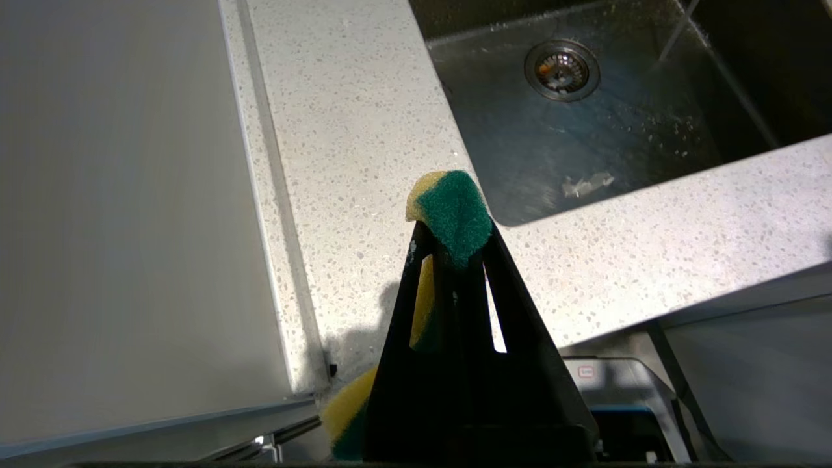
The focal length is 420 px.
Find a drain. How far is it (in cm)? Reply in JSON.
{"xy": [561, 64], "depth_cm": 68.0}
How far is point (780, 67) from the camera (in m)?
0.562
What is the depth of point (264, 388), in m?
0.226
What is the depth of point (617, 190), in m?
0.611
